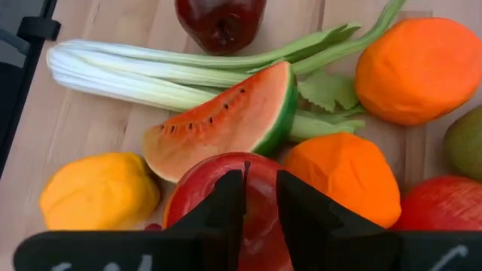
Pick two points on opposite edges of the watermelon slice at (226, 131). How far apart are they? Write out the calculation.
Real span: about 13.0 cm
Edges: (153, 170), (296, 95)
Apparent span = sqrt((296 - 153)^2 + (170 - 95)^2) = 161 px
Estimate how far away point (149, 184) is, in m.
0.201
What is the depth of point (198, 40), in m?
0.215
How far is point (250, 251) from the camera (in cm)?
10.2
